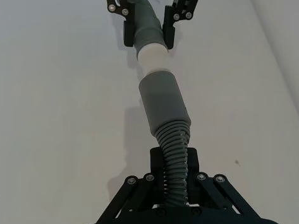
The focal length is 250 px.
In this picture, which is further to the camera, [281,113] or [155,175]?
[281,113]

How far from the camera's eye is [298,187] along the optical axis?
328 mm

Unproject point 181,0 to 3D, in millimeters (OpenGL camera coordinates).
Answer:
(23, 78, -176)

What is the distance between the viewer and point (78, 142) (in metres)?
0.239

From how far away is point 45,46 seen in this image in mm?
274

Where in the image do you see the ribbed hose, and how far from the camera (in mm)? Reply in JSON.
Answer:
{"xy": [176, 154], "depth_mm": 158}

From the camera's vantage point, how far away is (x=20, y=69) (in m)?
0.254

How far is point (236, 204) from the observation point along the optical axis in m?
0.129

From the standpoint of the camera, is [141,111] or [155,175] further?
[141,111]

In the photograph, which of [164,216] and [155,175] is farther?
[155,175]

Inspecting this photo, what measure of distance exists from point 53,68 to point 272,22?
41.6 centimetres

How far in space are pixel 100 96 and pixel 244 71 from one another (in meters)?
0.242

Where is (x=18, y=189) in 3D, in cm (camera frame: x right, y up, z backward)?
(-10.6, -6.3, -20.3)

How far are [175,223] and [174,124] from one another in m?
0.072

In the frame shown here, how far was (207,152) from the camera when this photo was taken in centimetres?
30.2

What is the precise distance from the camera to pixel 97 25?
30.9cm

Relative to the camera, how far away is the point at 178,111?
0.552ft

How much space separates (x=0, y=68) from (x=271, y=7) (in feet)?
1.555
